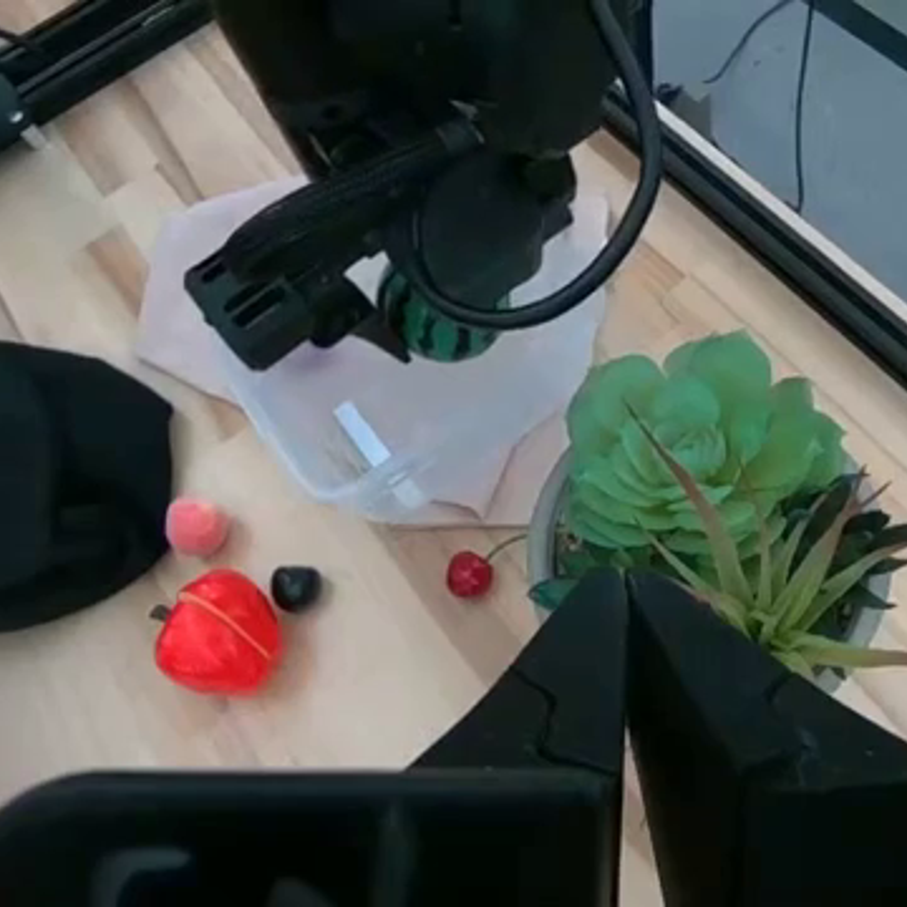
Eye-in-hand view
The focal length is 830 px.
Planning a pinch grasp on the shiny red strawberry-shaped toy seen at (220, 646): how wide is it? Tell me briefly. Somewhere near 5.4 cm.
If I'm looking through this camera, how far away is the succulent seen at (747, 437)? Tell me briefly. Around 27.8 cm.
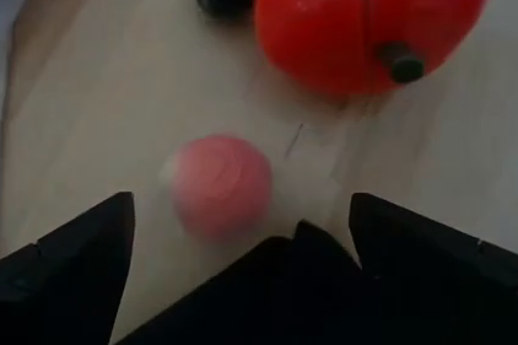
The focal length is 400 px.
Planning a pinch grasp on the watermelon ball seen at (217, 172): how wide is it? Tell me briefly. Somewhere near 3.0 cm.
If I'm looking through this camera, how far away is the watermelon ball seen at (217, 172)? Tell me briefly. Around 11.3 cm.
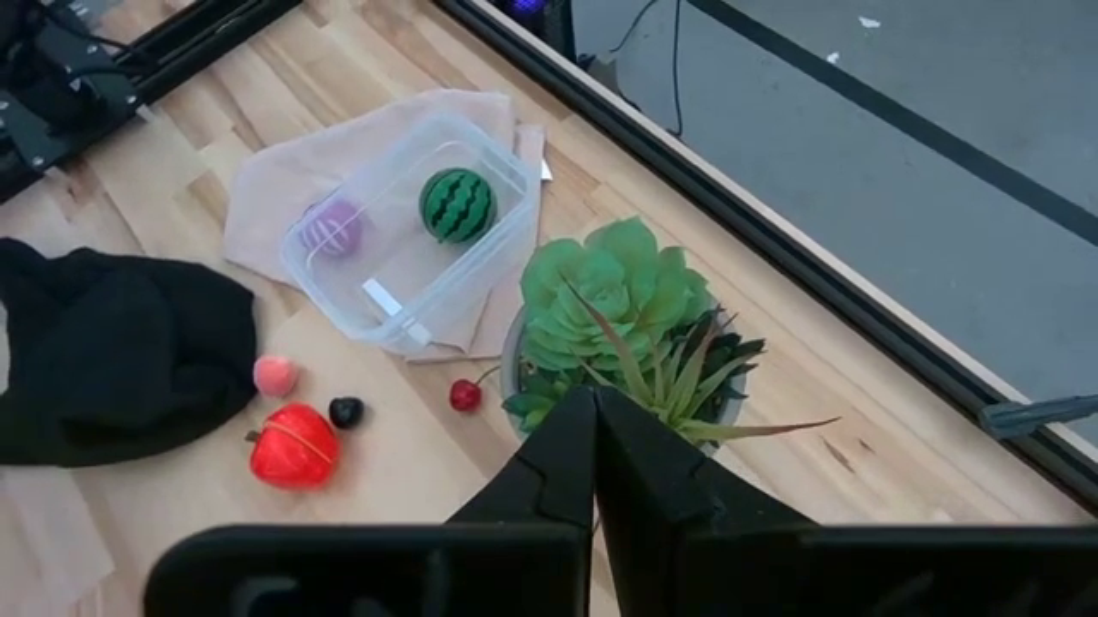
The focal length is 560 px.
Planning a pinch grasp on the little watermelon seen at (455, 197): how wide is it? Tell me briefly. Somewhere near 5.8 cm.
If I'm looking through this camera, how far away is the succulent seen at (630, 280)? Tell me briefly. Around 28.4 cm.
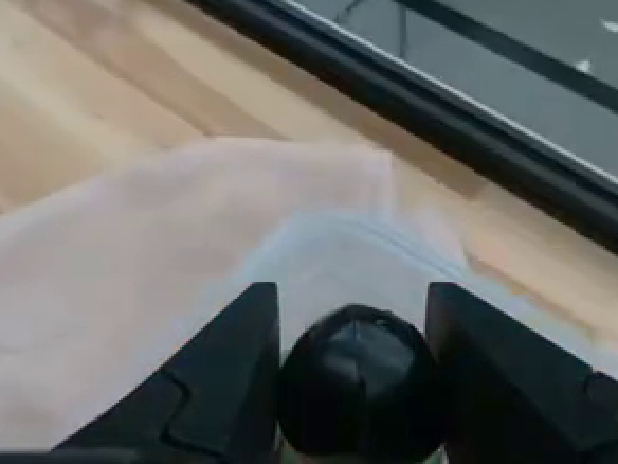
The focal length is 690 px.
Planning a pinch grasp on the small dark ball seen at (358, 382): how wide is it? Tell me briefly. Somewhere near 2.3 cm.
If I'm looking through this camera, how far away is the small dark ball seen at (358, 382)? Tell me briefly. Around 8.9 cm.
